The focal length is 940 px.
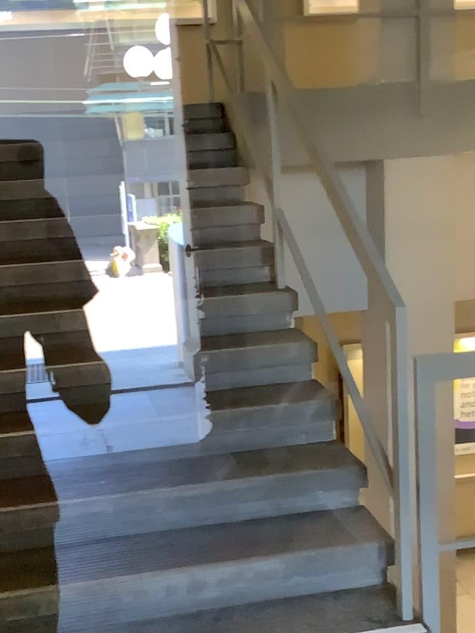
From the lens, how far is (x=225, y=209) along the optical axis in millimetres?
4441

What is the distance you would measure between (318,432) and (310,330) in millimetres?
419

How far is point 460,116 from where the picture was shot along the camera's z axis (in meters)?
5.01

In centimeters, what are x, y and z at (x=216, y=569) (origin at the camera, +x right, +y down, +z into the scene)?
(-7, 80, 294)

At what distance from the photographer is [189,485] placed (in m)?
3.19

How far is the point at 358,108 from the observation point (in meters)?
4.82

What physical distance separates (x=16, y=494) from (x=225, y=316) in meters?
2.50

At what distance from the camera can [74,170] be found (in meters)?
4.78

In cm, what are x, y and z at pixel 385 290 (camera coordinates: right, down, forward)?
(42, -7, 272)

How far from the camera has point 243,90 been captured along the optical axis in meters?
4.56

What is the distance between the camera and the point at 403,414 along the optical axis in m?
2.84

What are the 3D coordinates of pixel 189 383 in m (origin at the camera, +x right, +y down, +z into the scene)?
(-0.18, 0.26, 3.62)

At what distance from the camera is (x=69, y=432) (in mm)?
3339

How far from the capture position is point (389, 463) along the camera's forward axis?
293cm

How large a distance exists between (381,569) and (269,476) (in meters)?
0.50
